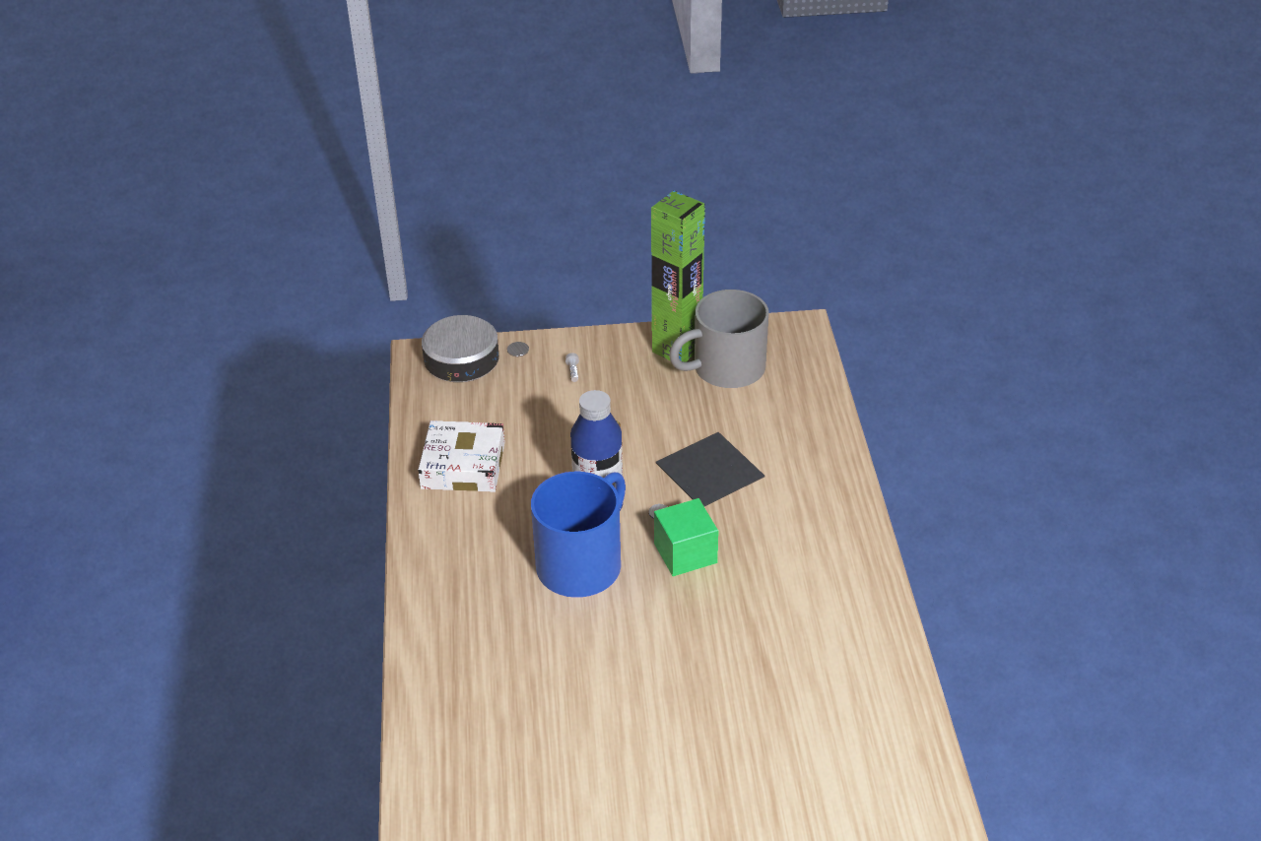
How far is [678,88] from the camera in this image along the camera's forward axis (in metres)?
3.932

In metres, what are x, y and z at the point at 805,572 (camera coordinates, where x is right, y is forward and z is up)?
(0.171, 1.540, -0.148)

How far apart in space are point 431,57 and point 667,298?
253.3 cm

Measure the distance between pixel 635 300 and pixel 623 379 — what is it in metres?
1.550

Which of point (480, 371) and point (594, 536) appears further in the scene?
point (480, 371)

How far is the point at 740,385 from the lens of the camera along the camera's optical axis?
174.4cm

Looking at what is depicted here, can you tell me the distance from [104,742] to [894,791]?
1.550m

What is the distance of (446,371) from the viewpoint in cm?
174.5

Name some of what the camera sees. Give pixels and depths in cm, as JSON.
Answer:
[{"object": "block", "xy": [686, 537], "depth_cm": 151.2}, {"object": "mug", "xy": [582, 550], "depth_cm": 147.8}]

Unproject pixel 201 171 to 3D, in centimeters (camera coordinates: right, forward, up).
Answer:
(-100.0, 368.1, 58.0)

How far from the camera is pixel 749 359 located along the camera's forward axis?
5.654 feet

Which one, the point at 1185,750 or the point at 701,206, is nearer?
the point at 701,206

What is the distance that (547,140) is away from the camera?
3.762 metres

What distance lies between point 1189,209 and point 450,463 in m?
2.426

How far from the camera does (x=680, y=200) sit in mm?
1668

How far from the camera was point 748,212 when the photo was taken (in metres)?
3.528

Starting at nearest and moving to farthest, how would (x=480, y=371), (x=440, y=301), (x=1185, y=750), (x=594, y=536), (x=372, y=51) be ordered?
(x=594, y=536)
(x=480, y=371)
(x=1185, y=750)
(x=372, y=51)
(x=440, y=301)

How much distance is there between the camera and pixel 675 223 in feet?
5.413
